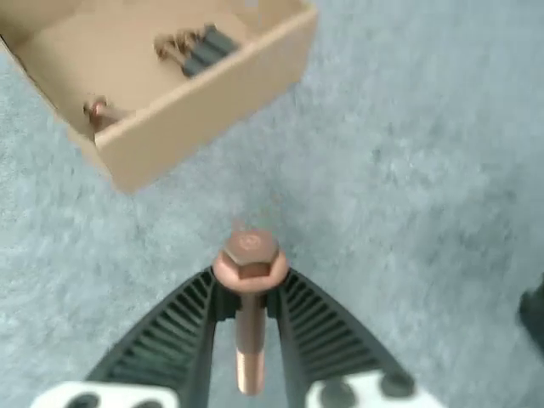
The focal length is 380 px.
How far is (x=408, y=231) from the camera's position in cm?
29.5

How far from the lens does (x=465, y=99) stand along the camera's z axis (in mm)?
354

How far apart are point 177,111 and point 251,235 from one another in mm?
157

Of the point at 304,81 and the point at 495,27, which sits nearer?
the point at 304,81

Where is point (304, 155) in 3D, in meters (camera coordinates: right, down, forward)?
(0.028, -0.040, 0.314)

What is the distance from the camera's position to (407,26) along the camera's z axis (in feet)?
1.266

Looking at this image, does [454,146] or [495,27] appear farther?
[495,27]

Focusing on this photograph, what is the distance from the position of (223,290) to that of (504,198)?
28.8 centimetres

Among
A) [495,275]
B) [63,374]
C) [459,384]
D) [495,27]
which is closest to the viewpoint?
[63,374]

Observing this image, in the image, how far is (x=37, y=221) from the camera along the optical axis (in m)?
0.269

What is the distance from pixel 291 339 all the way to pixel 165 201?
0.212 metres

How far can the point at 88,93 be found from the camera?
31.7 cm

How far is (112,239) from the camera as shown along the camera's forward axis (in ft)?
0.883

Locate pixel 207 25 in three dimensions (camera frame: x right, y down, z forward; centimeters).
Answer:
(-5.5, -15.6, 33.6)

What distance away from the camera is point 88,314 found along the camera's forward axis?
246 mm

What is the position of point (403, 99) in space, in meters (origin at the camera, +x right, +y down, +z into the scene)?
(0.120, -0.095, 0.348)

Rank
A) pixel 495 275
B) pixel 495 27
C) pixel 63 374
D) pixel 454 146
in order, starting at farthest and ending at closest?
pixel 495 27, pixel 454 146, pixel 495 275, pixel 63 374

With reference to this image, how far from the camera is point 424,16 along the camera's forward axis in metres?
0.395

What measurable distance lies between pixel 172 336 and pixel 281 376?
17.1 centimetres

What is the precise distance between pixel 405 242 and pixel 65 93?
11.68 inches

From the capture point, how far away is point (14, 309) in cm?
24.3

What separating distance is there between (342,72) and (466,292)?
0.701ft

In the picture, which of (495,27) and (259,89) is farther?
(495,27)
